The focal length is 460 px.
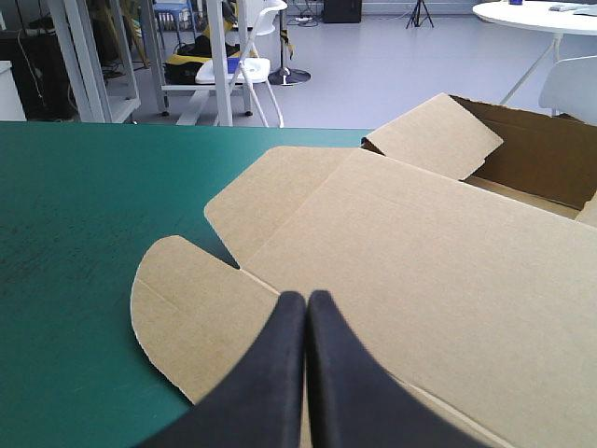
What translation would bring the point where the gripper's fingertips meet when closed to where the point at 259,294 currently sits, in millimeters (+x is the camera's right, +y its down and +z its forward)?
(-33, 46, 268)

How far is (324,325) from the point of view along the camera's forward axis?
0.098m

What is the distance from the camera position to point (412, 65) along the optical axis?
3.894 m

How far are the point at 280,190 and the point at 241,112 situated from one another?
2533 mm

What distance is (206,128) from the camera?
2.575ft

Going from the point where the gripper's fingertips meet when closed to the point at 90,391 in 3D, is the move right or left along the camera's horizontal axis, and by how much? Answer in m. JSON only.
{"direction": "left", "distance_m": 0.155}

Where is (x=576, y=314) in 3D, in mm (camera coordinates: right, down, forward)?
(197, 79, 328)

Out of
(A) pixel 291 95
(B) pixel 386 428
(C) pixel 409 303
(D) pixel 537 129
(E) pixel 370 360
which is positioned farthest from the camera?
(A) pixel 291 95

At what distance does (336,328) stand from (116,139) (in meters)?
0.724

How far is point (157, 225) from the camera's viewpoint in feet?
1.753

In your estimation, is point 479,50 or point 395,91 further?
point 479,50

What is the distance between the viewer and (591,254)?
0.355 meters

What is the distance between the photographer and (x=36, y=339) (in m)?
0.389

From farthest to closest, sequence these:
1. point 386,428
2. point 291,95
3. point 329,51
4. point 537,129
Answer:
1. point 329,51
2. point 291,95
3. point 537,129
4. point 386,428

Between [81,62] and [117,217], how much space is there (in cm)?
136.6

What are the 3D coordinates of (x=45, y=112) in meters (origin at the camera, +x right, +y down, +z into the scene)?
(-1.460, -0.519, 2.693)

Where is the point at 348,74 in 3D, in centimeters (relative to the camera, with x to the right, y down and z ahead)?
(40.5, -102.1, 368.3)

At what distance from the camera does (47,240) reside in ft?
1.671

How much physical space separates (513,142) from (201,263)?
1.284 ft

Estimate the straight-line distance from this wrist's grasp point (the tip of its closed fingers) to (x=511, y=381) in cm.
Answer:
24.7

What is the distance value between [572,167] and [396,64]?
3.613 metres

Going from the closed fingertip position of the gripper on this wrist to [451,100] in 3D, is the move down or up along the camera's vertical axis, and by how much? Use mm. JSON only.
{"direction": "up", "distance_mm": 156}

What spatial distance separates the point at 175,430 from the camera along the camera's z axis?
63 mm

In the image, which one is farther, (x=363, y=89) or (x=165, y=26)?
(x=165, y=26)

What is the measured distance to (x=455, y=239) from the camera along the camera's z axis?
38.6cm

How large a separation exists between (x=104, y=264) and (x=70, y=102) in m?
2.585

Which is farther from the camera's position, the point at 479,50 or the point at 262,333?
the point at 479,50
